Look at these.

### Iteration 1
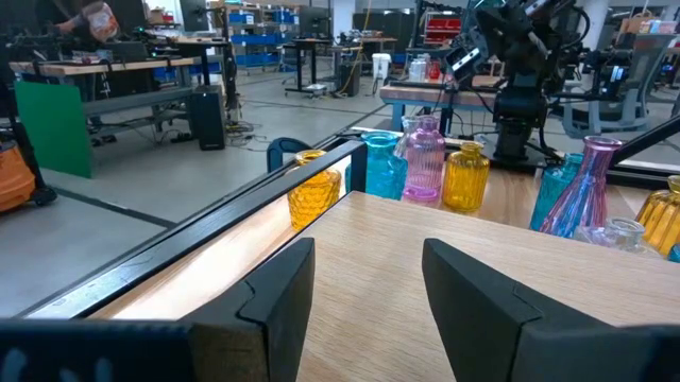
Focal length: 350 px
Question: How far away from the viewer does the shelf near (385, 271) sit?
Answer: About 14.7 centimetres.

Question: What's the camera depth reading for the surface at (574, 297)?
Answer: About 13.4 centimetres.

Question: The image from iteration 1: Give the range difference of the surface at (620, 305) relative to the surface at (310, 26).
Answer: About -582.4 centimetres.

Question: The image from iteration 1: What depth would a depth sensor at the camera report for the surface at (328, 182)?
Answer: About 42.9 centimetres.


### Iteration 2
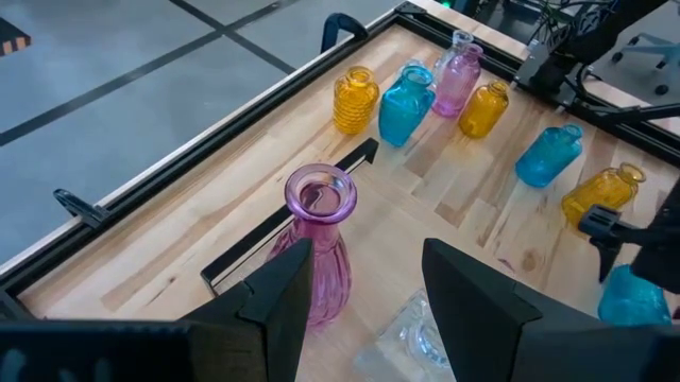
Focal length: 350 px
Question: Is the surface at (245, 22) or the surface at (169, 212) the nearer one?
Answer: The surface at (169, 212).

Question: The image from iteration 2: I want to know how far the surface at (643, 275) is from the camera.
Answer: About 36.2 centimetres.


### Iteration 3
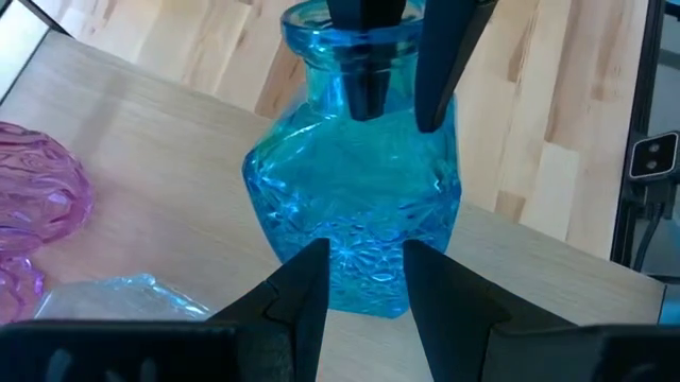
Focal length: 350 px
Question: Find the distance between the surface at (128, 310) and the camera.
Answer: About 18.1 centimetres.

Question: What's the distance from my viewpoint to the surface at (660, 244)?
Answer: About 34.3 centimetres.

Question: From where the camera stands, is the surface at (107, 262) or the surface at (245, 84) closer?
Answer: The surface at (107, 262).

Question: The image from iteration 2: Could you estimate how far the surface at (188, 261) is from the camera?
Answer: About 43.0 centimetres.

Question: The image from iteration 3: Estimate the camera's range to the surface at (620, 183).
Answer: About 37.6 centimetres.


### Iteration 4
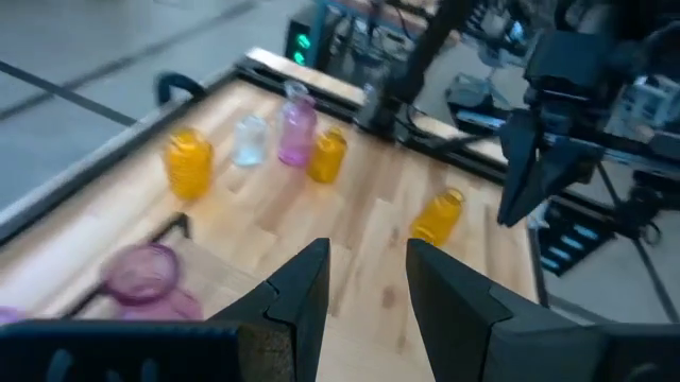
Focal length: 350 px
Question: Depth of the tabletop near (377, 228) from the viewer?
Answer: About 60.2 centimetres.


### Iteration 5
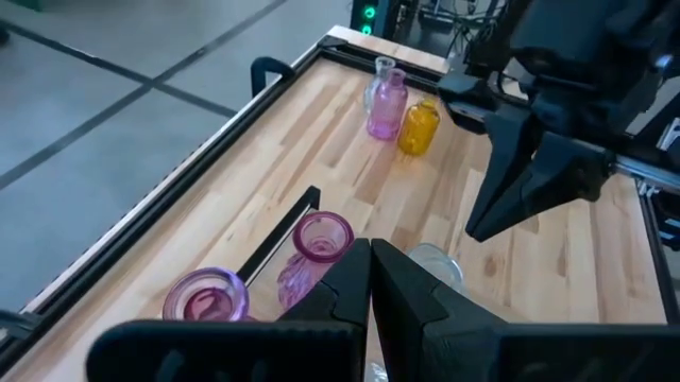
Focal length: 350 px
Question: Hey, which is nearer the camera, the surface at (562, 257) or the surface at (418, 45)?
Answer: The surface at (562, 257).


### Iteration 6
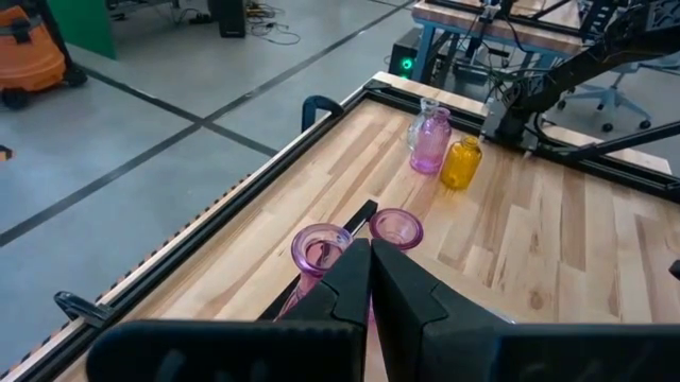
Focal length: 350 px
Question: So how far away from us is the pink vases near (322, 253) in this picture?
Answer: About 17.9 centimetres.

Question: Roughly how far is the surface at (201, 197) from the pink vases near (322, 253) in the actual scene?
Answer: About 175.6 centimetres.

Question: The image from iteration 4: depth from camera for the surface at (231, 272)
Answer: About 31.3 centimetres.

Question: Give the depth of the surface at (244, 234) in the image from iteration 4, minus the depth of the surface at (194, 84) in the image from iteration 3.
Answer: 16.5 centimetres.

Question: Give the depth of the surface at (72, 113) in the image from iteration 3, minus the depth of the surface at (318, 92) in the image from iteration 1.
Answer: -608.6 centimetres.

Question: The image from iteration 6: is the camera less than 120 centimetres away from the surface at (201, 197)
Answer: No.

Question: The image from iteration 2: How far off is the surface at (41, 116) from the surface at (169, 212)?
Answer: About 165.5 centimetres.

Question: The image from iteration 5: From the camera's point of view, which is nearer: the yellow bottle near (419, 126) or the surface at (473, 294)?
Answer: The surface at (473, 294).

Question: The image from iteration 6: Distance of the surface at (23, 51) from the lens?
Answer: About 213.0 centimetres.

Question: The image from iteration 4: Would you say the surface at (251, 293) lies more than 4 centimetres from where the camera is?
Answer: Yes.

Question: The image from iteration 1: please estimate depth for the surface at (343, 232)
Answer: About 17.6 centimetres.

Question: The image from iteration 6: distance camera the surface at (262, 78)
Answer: About 284.9 centimetres.

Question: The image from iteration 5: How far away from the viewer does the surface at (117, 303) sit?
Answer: About 41.8 centimetres.

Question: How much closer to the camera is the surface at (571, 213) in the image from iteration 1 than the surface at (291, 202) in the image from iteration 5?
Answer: 17.0 centimetres.

